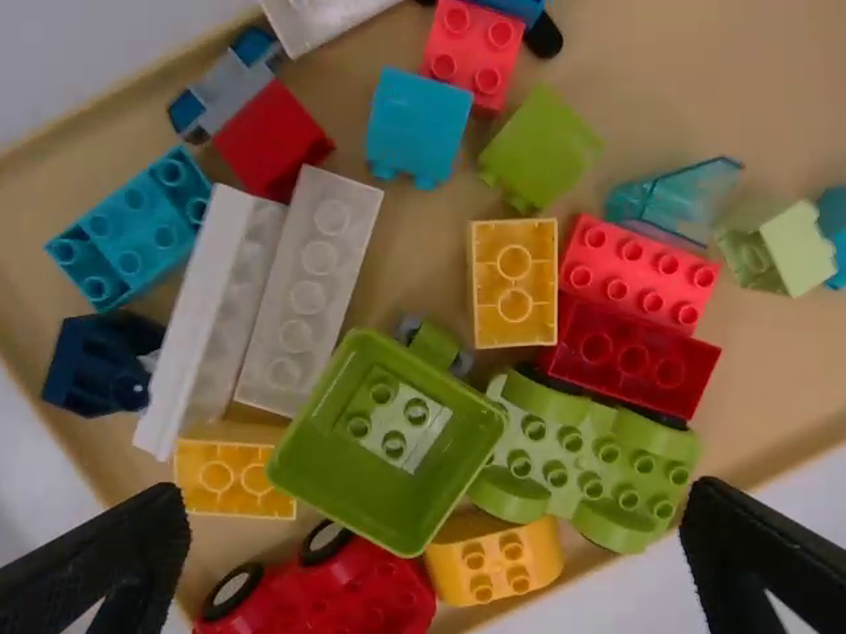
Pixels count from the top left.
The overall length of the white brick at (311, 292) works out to 4 inches.
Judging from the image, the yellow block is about 2 inches long.
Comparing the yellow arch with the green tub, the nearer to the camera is the green tub.
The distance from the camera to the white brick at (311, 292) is 8 inches.
